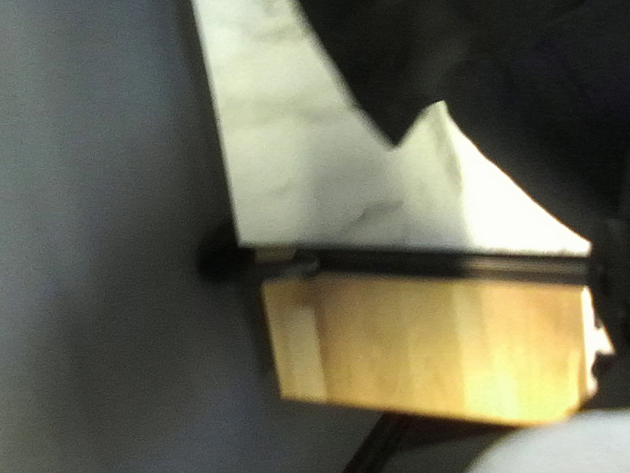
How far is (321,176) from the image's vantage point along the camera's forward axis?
733 millimetres

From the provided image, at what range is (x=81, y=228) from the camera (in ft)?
2.14

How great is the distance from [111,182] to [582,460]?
0.63 metres

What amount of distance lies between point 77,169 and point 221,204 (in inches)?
6.75

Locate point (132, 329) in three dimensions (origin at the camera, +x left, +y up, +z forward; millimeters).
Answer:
(141, -72, 708)

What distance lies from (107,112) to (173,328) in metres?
0.19

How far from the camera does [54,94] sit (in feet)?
2.06

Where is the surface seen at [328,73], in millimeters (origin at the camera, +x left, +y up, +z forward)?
(-11, 126, 693)

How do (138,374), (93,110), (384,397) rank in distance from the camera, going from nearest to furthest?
(93,110) < (138,374) < (384,397)

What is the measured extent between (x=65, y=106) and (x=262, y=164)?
17.9 centimetres

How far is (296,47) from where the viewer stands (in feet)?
2.28

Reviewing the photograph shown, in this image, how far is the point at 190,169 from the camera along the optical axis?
2.503 feet

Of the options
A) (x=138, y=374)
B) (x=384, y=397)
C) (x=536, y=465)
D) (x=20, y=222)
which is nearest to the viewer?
(x=536, y=465)

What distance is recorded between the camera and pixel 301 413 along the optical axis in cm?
94.7

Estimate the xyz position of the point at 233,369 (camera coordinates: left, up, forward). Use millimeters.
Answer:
(74, -121, 833)

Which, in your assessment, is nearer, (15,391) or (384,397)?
(15,391)

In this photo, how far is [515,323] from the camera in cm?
71.9

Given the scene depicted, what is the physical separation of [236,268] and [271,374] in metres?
0.16

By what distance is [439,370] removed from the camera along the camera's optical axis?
30.24 inches

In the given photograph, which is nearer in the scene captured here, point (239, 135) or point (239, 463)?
point (239, 135)

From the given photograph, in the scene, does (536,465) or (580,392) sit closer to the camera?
(536,465)

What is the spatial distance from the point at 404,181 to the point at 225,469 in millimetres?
320

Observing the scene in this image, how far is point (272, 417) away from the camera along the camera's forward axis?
2.937ft
